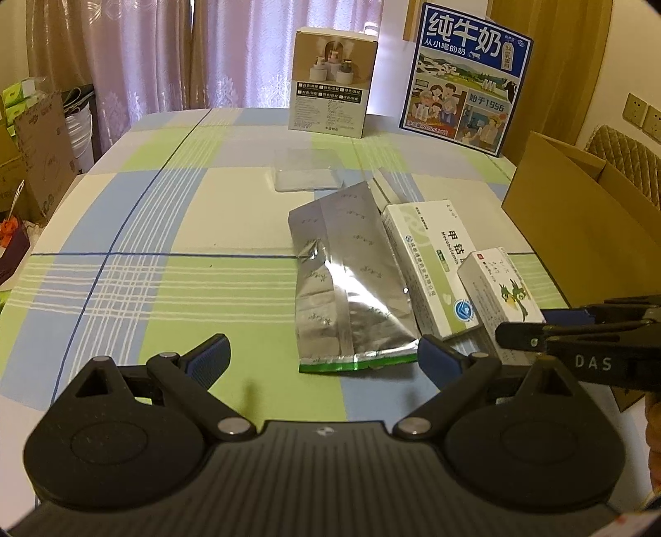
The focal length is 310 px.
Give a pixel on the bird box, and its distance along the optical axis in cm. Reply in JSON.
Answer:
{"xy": [502, 289], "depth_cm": 19.7}

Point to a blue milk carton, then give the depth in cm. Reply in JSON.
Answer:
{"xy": [465, 79], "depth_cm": 46.6}

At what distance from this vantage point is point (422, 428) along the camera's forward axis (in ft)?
0.192

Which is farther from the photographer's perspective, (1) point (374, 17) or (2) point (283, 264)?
(1) point (374, 17)

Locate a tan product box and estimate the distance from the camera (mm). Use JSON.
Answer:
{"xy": [333, 83], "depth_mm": 439}

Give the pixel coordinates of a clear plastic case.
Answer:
(308, 176)

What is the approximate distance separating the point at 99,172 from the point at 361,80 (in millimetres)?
434

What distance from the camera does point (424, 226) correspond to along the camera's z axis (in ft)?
0.820

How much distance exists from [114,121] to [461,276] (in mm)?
1620

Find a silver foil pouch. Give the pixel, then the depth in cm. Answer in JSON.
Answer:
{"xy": [347, 281], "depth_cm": 20.9}

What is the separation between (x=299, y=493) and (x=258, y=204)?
0.318 meters

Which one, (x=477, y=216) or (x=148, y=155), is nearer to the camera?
(x=477, y=216)

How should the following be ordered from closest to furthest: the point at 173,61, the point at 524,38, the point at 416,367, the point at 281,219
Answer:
the point at 416,367 < the point at 281,219 < the point at 524,38 < the point at 173,61

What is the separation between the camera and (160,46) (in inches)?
37.53

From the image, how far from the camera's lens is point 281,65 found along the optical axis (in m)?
1.175

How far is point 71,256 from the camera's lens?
9.58 inches

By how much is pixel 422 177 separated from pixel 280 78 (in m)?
1.116

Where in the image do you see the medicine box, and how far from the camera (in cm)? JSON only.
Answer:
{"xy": [430, 264], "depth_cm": 23.2}

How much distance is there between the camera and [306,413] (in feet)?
0.584

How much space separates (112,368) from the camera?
7.5 cm

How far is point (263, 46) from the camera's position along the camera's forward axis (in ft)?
3.616

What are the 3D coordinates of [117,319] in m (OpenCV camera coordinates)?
(-0.168, 0.046, 0.206)

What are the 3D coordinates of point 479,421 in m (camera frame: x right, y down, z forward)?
(0.035, 0.036, 0.056)
